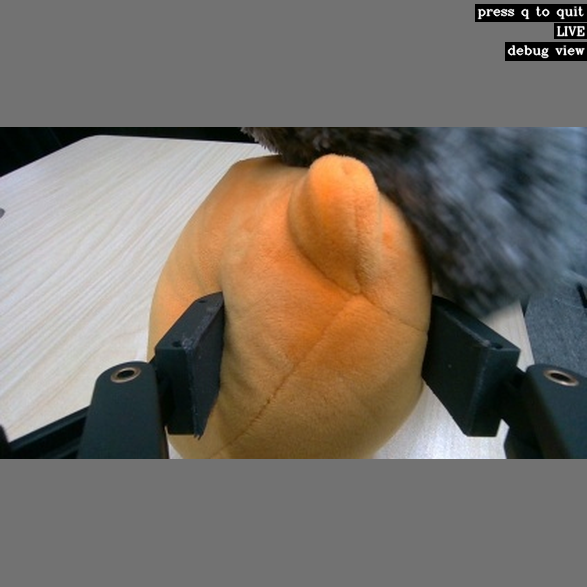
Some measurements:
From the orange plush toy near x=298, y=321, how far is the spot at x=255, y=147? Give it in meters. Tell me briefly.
Close to 0.403 metres.

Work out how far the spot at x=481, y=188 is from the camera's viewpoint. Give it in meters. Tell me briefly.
Depth: 0.085 metres.

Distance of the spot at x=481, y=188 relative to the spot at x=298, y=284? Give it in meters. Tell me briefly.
About 0.060 metres apart.

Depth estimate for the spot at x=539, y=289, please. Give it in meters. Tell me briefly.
0.087 metres.

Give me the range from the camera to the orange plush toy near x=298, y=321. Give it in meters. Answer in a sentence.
It's 0.073 metres away.

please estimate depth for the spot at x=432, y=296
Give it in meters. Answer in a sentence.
It's 0.088 metres away.

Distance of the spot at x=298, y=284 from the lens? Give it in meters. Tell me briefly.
Somewhere near 0.074 metres.

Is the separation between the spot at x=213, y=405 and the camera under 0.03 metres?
no

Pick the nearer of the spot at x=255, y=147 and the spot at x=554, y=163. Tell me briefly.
The spot at x=554, y=163, it seems.

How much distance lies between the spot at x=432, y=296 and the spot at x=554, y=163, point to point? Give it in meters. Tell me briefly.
Around 0.046 metres.

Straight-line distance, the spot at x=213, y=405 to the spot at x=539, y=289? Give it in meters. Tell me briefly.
0.098 metres

